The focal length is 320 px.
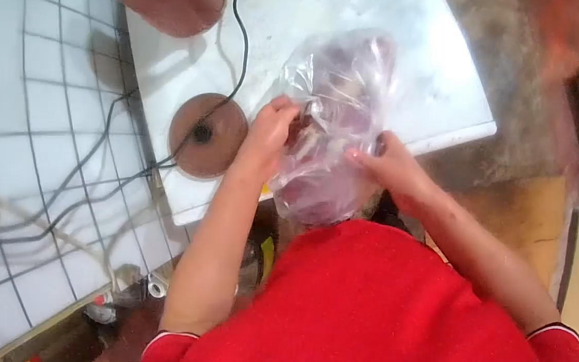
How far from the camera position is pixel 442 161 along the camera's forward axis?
1408 mm

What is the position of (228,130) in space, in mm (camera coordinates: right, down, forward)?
(-107, -90, 556)

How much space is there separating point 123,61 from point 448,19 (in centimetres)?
73.0

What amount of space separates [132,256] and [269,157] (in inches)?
13.16

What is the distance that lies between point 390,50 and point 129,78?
0.594 meters

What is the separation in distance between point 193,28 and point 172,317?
1.735 feet

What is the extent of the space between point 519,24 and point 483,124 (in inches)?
55.52

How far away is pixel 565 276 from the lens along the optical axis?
57.65 inches

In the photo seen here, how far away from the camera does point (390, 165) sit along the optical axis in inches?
16.43

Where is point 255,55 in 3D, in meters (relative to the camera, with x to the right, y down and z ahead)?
(-0.062, -0.234, 0.560)

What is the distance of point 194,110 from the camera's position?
56.5cm

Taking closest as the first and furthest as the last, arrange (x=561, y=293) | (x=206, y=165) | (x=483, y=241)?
1. (x=483, y=241)
2. (x=206, y=165)
3. (x=561, y=293)

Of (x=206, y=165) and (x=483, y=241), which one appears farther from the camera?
(x=206, y=165)

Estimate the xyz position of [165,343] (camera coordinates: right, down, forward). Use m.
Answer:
(-0.138, 0.177, 0.301)

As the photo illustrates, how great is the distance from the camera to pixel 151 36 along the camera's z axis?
58.4 centimetres

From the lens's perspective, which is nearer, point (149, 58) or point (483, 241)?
point (483, 241)

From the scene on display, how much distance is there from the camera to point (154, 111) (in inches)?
23.76

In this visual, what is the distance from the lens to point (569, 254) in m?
1.402

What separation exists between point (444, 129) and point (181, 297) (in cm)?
50.1

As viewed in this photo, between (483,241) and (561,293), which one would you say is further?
(561,293)

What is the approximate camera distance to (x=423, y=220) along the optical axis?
400 mm

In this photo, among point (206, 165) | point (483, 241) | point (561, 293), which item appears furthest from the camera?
point (561, 293)

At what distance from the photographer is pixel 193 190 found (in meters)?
0.590
